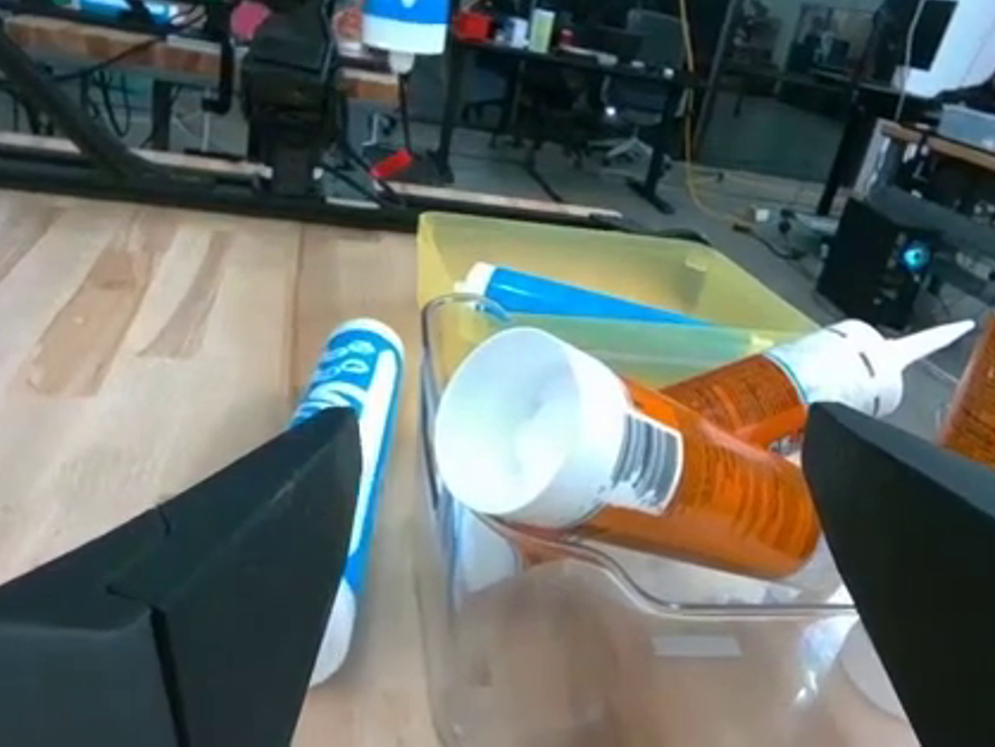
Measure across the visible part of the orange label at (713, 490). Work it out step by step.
Actual span ≈ 4.0 cm
Edges: (691, 559), (732, 435)
Span in the image = √((732 - 691)² + (559 - 435)²) = 131 px
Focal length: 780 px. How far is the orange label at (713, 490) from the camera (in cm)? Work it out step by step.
Distance = focal length × actual span / span in the image = 780 × 4.0 / 131 = 23.8 cm
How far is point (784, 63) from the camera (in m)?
4.88
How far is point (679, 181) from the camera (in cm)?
507.2
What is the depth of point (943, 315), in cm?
351.4
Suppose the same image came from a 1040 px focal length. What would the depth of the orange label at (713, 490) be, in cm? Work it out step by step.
Distance = focal length × actual span / span in the image = 1040 × 4.0 / 131 = 31.8 cm
